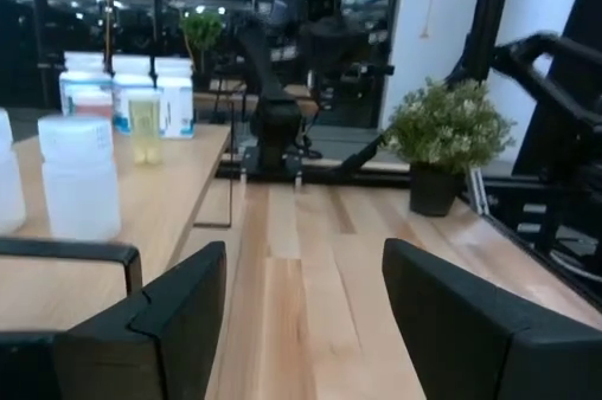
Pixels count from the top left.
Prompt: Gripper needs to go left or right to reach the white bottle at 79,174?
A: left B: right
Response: A: left

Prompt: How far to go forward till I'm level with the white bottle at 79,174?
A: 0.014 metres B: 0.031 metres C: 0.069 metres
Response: C: 0.069 metres

